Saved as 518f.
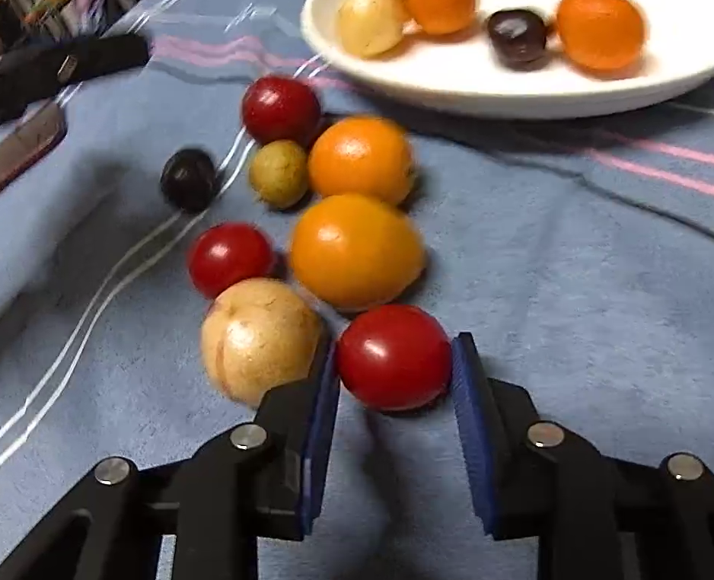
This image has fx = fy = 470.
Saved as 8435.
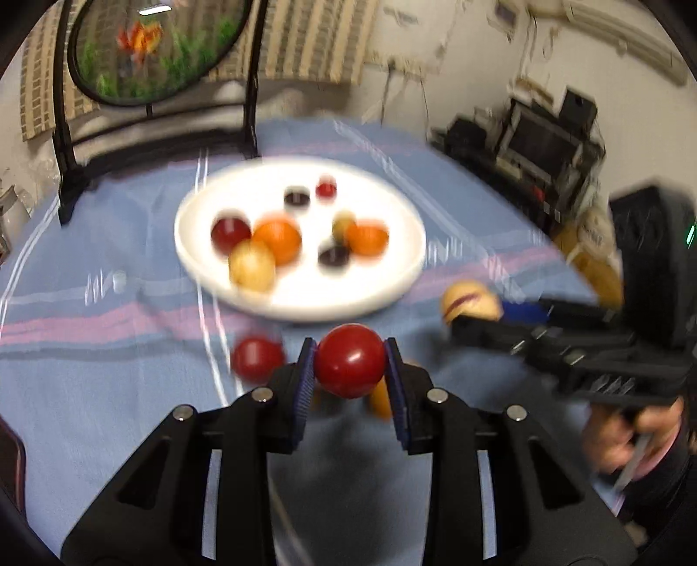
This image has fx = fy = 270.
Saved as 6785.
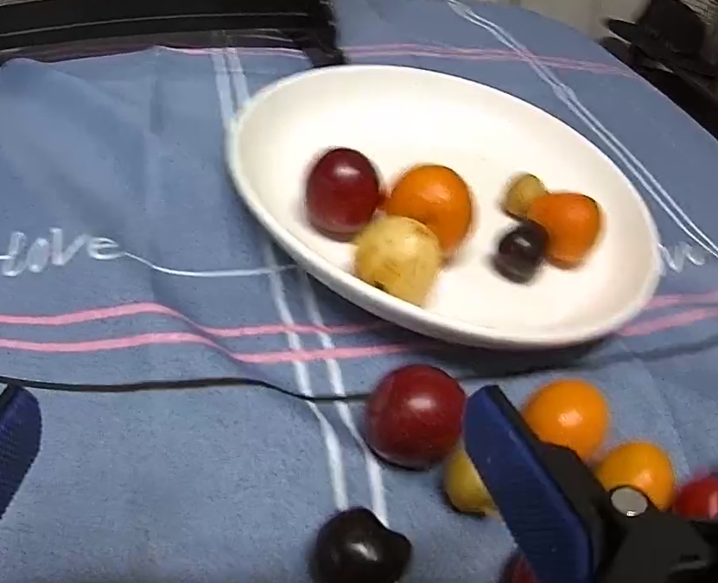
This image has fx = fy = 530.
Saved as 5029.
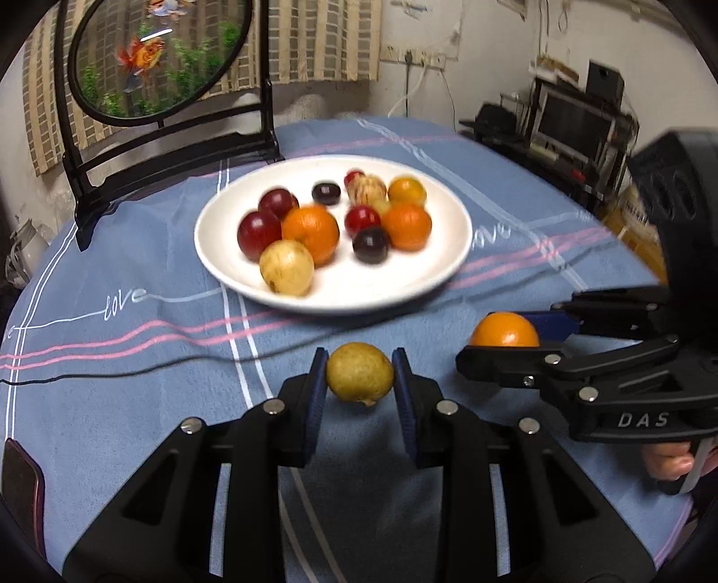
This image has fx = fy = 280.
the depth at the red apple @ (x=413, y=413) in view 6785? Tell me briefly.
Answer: Around 17.5 cm.
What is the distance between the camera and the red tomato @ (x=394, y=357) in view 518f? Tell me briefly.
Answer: About 11.5 cm from the camera.
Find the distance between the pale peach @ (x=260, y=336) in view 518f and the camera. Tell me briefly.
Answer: About 13.1 cm from the camera.
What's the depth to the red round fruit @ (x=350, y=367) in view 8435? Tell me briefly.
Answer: Its depth is about 10.6 cm.
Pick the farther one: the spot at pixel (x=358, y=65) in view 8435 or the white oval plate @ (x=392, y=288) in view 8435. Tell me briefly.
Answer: the spot at pixel (x=358, y=65) in view 8435
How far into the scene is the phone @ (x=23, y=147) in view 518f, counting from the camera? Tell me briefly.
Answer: It's 33.4 cm away.
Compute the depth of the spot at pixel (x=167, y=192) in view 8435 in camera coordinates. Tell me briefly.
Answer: Estimated at 29.5 cm.
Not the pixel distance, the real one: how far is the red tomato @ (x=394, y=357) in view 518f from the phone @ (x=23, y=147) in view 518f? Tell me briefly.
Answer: Roughly 40.8 cm.
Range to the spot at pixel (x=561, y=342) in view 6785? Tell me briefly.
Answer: Roughly 20.5 cm.
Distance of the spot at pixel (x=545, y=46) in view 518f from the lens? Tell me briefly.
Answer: 17.4 cm, roughly.
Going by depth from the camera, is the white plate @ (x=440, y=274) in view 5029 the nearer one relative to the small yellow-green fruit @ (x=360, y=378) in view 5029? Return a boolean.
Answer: False
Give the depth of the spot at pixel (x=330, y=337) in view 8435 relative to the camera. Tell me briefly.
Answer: I'd estimate 11.7 cm.
